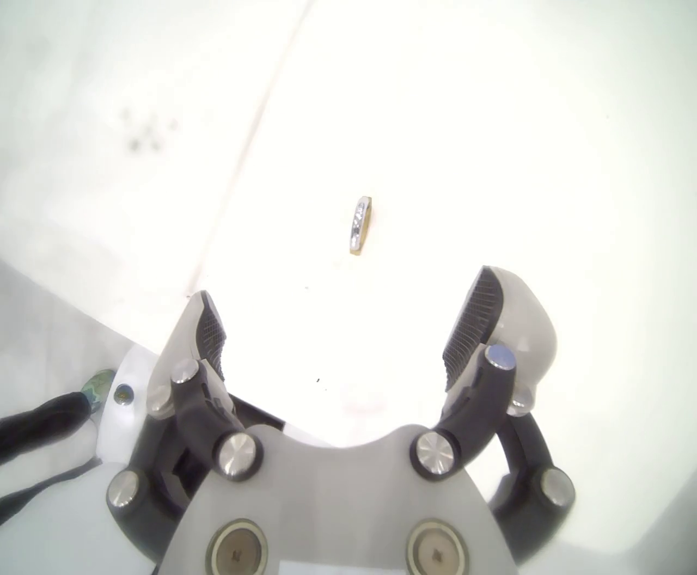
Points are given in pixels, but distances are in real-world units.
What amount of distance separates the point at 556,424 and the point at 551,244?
16.4 centimetres

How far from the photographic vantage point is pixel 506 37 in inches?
7.70

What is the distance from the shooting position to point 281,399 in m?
0.26

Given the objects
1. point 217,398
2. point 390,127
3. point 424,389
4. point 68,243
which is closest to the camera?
point 217,398

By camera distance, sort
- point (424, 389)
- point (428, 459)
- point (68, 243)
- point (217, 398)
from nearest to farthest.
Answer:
point (428, 459) → point (217, 398) → point (424, 389) → point (68, 243)

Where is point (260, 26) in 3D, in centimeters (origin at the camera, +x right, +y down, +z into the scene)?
(-7.3, -22.3, 21.9)

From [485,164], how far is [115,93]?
0.36 meters

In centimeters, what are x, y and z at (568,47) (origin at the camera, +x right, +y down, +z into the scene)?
(18.5, -18.9, 19.0)

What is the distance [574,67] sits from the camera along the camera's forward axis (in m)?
0.19

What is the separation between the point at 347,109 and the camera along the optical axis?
219 mm

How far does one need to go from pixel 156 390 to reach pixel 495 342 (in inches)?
4.15

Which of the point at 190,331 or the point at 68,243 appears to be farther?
the point at 68,243

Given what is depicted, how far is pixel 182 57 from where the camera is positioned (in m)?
0.23

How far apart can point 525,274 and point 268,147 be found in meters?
0.25

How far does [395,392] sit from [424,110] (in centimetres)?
24.8

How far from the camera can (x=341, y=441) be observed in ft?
0.83

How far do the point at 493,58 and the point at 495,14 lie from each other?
0.04 metres

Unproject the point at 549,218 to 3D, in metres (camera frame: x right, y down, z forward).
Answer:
(0.172, -0.049, 0.209)

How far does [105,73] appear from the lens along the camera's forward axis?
242 millimetres

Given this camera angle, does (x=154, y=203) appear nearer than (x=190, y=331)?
No

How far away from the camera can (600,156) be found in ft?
0.65

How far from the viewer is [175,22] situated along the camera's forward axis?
22.7cm

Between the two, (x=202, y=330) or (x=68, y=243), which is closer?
(x=202, y=330)
